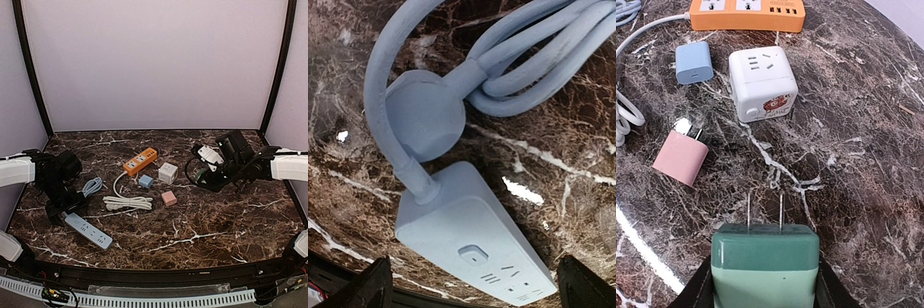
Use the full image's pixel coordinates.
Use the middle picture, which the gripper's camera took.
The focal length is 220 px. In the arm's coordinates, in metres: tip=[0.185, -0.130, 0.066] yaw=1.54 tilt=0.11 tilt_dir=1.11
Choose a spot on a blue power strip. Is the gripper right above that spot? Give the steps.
Blue power strip: at (471, 247)
Where the gripper would land: (476, 258)
Offset right in the image ≈ -0.002 m
Offset up in the image ≈ 0.008 m
Image right, in the arm's axes = (cos(yaw), sin(yaw)) = (cos(1.54), sin(1.54)) = (0.031, 1.000)
Image up, in the arm's axes = (-sin(yaw), cos(yaw)) = (-1.000, 0.031)
Move = offset right × image right + offset up × image up = -0.002 × (0.031, 1.000) + 0.008 × (-1.000, 0.031) = (-0.008, -0.002) m
Target = tip + move = (0.185, -0.130) + (-0.008, -0.002) = (0.177, -0.132) m
Length of the move = √((-0.008)² + (-0.002)²) = 0.008 m
Lined up (within 0.02 m)? 0.008 < 0.02, so yes
